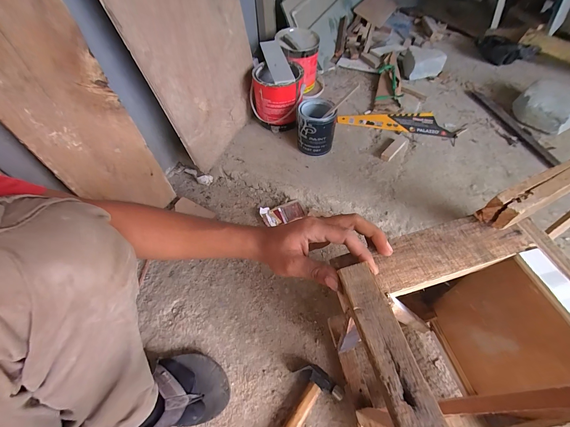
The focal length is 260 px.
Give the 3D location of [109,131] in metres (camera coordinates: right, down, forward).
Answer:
(-0.355, -0.166, 0.520)

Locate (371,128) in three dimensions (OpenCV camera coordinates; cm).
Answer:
(28.8, -28.1, 85.2)

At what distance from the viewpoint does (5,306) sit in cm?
16.0

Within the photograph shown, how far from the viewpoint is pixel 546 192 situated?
25.0 centimetres

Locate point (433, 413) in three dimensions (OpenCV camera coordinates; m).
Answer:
(0.101, 0.137, 0.176)

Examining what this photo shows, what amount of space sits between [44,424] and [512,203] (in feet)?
1.70

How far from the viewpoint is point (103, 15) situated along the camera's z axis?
43.7 cm

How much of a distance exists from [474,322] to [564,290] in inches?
7.24

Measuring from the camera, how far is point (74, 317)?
0.20 meters

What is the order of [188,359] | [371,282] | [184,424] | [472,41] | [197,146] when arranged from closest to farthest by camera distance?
[371,282] → [184,424] → [188,359] → [197,146] → [472,41]

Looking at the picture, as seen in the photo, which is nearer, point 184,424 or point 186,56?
point 184,424

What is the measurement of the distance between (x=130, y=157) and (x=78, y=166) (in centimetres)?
9.9

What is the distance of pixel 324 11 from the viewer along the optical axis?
3.611ft

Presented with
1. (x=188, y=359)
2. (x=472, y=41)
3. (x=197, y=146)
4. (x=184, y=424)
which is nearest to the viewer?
(x=184, y=424)

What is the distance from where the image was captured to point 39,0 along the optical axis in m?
0.37

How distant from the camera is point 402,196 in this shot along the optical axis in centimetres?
69.2

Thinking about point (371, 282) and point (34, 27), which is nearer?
point (371, 282)

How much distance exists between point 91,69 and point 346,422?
77.2 centimetres

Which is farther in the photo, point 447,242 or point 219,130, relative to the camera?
point 219,130

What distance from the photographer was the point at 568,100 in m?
0.80

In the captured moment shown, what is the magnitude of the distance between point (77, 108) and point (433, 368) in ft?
2.69

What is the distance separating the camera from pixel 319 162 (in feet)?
2.50

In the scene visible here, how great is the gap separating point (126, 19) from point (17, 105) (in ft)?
0.74
